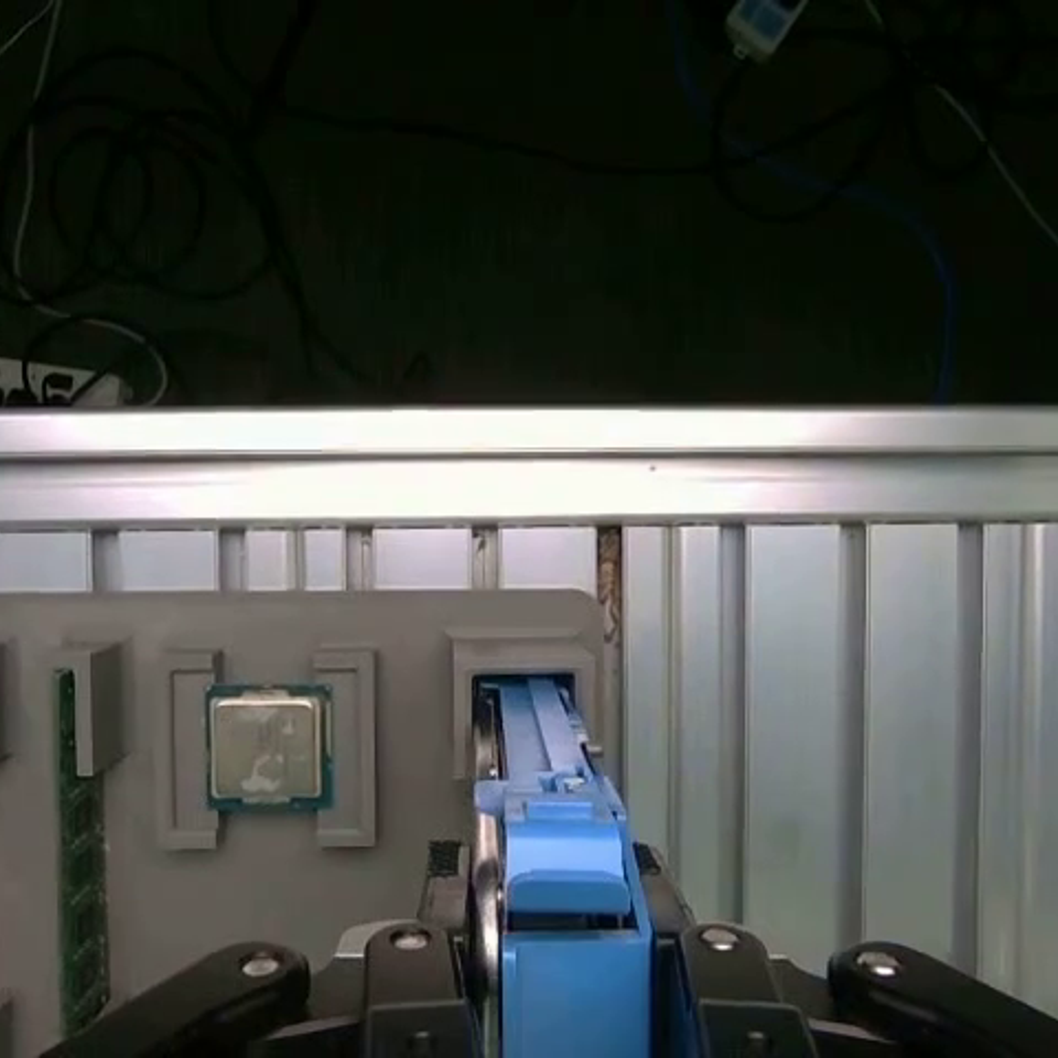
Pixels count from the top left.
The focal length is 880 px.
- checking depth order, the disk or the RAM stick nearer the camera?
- the disk
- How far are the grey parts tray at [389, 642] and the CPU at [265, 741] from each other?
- 46 mm
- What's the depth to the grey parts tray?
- 266 mm
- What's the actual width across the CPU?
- 36 mm
